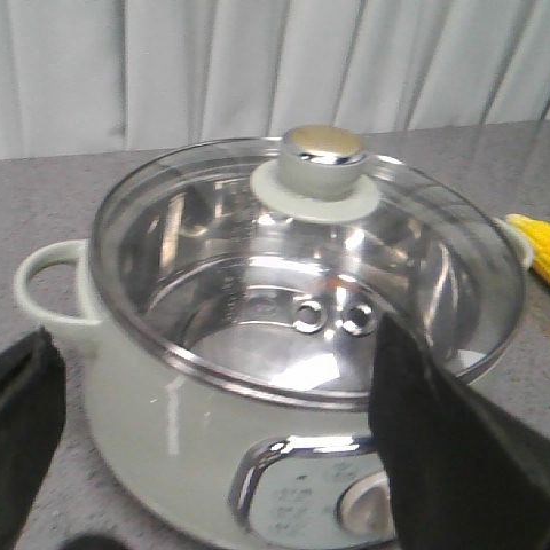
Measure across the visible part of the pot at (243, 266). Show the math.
Actual span ≈ 21.4 cm
Opposite edges: (145, 505), (360, 141)
Span in the image = √((360 − 145)² + (505 − 141)²) = 423 px
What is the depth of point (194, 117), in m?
0.70
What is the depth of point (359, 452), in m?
0.23
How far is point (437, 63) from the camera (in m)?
0.77
